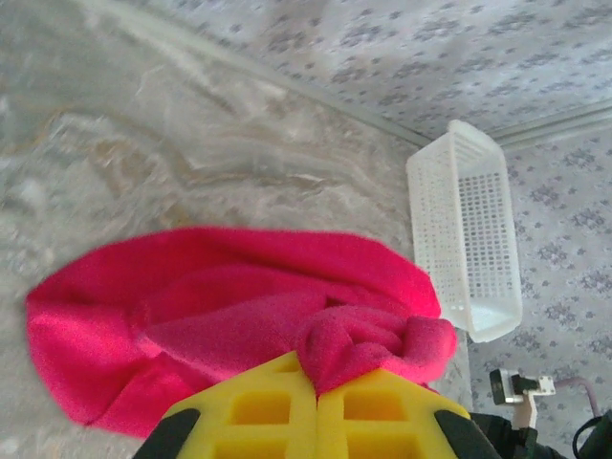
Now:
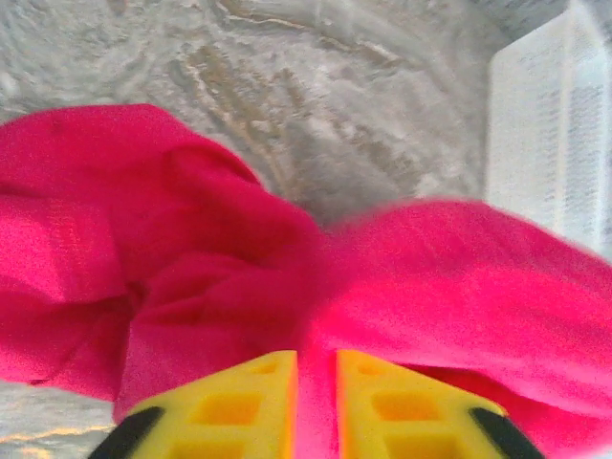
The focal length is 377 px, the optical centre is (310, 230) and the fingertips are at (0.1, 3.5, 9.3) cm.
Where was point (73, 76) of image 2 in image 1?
[88, 242]
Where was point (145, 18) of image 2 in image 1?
[134, 196]
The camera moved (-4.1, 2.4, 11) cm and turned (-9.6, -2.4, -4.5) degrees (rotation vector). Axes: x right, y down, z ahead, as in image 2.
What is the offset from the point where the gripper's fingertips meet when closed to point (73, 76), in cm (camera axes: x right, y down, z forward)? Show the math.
Match in image 1: (88, 242)
Lens distortion: small
Without the rotation = (88, 242) rotated by (9.6, 2.4, 4.5) degrees = (108, 162)
Shift in y = 162 - 76 = 86 px
Pixels from centre = 162 - 230 = -68 px
Depth = (focal length × move down - pixels from centre × move ahead) / shift = (377 × 2.4 - (-68) × 11) / 86 = (904.8 - (-748)) / 86 = 1652.8 / 86 = 19.2 cm
Right of the camera ≈ -12.3 cm
Down from the camera ≈ -8.0 cm
Offset = (right, down, depth) - fingertips = (-12.3, -8.0, 19.2) - (0.1, 3.5, 9.3) = (-12.4, -11.5, 9.9) cm
Between the fingers? no
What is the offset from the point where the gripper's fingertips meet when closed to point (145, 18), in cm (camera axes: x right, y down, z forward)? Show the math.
Match in image 1: (134, 196)
Lens distortion: small
Without the rotation = (134, 196) rotated by (9.6, 2.4, 4.5) degrees = (153, 119)
Shift in y = 119 - 18 = 101 px
Pixels from centre = 119 - 230 = -111 px
Depth = (focal length × move down - pixels from centre × move ahead) / shift = (377 × 2.4 - (-111) × 11) / 101 = (904.8 - (-1221)) / 101 = 2125.8 / 101 = 21.0 cm
Right of the camera ≈ -9.3 cm
Down from the camera ≈ -12.0 cm
Offset = (right, down, depth) - fingertips = (-9.3, -12.0, 21.0) - (0.1, 3.5, 9.3) = (-9.4, -15.5, 11.7) cm
Between the fingers? no
